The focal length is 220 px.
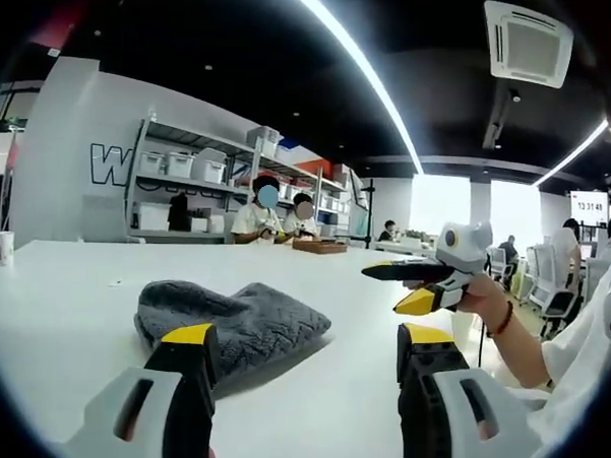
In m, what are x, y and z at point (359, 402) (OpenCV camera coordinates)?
(0.056, 0.179, 0.164)

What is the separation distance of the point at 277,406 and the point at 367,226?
2197 millimetres

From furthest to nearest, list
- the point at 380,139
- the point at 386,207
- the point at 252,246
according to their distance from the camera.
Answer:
the point at 386,207 > the point at 380,139 > the point at 252,246

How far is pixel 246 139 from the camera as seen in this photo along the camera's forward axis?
3.035 m

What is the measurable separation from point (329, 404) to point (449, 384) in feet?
0.569

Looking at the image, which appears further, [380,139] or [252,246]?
[380,139]

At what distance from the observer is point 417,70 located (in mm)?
1909

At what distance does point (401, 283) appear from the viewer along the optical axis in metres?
0.709

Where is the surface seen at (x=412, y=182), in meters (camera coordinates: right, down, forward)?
(2.927, -1.290, 5.301)

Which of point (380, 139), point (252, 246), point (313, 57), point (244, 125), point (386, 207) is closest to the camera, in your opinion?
point (252, 246)

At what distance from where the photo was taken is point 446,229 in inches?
10.53

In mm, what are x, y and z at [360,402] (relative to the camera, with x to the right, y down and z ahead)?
(58, 180, 164)

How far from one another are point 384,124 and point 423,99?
1.015 meters

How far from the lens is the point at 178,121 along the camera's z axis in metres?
2.261

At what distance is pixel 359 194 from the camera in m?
2.136

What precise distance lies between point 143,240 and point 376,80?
2.687 metres

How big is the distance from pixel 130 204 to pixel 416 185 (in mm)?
6032

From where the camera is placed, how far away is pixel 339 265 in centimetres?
99.4

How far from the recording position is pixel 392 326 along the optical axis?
1.184 feet

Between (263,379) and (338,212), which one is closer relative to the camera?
(263,379)

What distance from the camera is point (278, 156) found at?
3140mm

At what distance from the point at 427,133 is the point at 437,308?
4.424 m

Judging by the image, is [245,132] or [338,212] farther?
[338,212]
